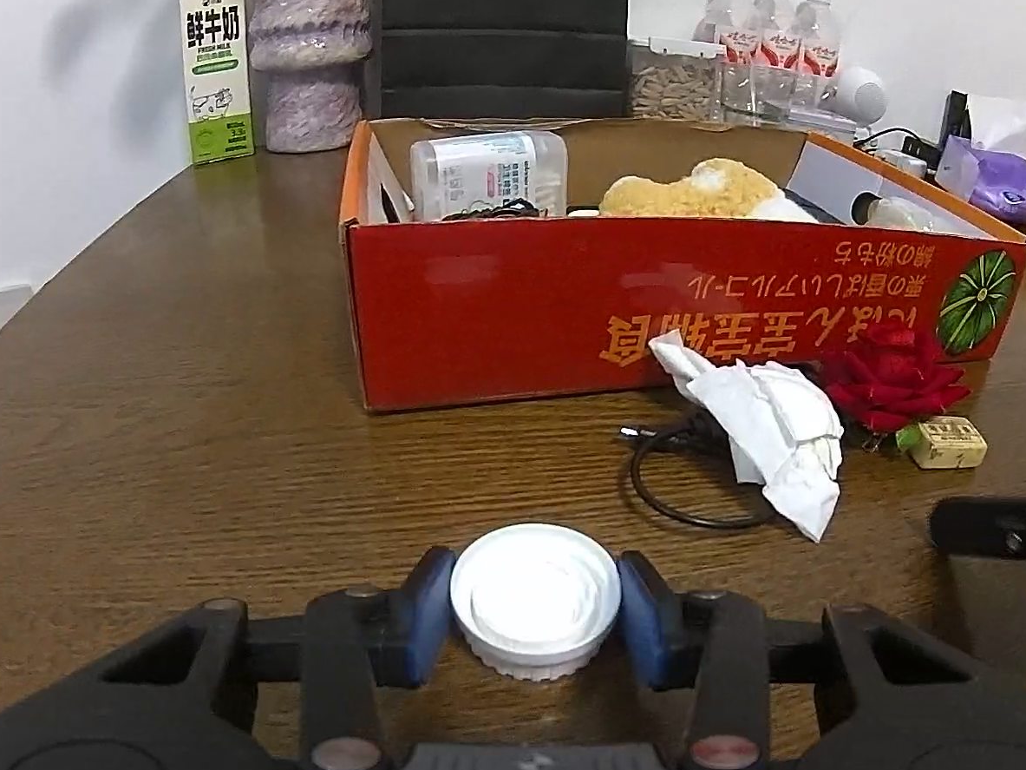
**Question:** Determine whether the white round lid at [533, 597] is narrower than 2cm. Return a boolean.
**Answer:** false

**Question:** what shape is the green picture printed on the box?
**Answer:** Roundish, with lines radiating from the center

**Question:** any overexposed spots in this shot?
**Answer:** Yes, the middle of the white cap in the gripper is blown out to pure white.

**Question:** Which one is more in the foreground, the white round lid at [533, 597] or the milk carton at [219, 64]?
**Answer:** the white round lid

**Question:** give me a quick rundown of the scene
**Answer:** A gripper is holding a white cap over a dark wooden table. Behind it are an open red cardboard box with assorted items inside, a crumpled white tissue, a black cable and a red rose. Farther back there's a milk carton, a black chair back, and some bottles and clear containers.

